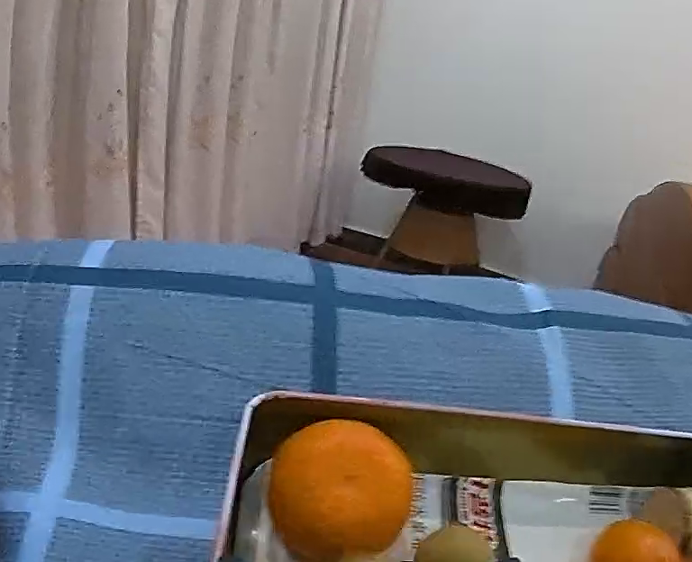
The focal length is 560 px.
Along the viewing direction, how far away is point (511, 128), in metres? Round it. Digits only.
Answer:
2.30
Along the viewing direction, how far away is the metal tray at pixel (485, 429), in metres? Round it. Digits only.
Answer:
0.19
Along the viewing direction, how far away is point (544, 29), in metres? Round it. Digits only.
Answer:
2.09
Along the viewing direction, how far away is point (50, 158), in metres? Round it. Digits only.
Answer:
1.11
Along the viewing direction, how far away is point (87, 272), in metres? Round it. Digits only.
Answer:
0.23
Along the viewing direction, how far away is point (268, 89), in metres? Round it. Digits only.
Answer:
1.84
